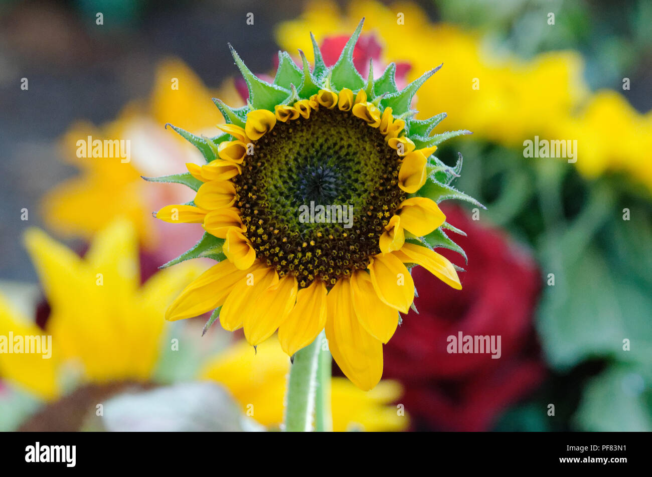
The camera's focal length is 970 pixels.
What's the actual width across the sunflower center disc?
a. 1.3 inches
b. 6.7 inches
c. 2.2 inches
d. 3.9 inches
c. 2.2 inches

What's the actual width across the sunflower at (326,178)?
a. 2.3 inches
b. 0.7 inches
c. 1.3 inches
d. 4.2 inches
d. 4.2 inches

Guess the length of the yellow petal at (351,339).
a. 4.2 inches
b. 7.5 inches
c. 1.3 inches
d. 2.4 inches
c. 1.3 inches

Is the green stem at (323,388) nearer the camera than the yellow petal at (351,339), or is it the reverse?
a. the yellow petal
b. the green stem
a. the yellow petal

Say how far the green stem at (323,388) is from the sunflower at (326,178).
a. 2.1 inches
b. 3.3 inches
b. 3.3 inches

